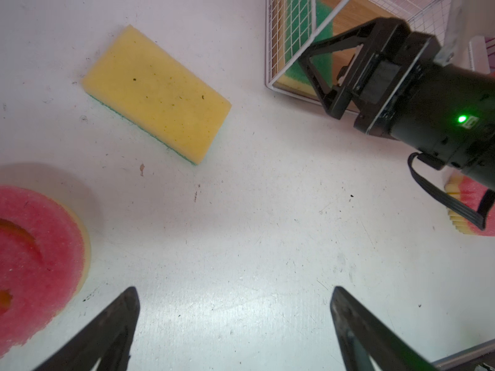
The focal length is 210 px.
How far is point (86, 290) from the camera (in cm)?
16.9
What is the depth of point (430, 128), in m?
0.157
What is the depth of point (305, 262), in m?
0.247
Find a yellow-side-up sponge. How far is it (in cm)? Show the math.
Pixel: (157, 93)
Edge pixels: (138, 125), (181, 65)
Span in the image = sqrt((181 - 138)^2 + (125 - 65)^2) = 74 px
Physical span ≈ 7.0 cm
Depth = focal length * physical span / span in the image = 210 * 7.0 / 74 = 19.9 cm
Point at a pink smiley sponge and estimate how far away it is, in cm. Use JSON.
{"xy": [0, 263], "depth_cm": 12.6}
